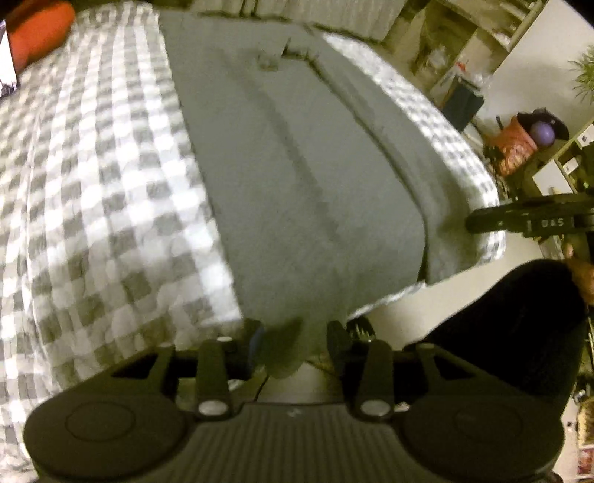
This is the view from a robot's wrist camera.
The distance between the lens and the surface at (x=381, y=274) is 8.6 inches.
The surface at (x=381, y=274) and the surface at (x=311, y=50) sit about 12.2 inches from each other.
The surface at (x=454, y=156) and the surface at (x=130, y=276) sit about 14.9 inches from each other.
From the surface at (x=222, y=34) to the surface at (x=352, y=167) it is 10.1 inches.
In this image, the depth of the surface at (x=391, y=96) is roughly 12.7 inches.
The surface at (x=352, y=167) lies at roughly 8.9 inches from the camera.
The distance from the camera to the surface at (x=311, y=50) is 11.6 inches.
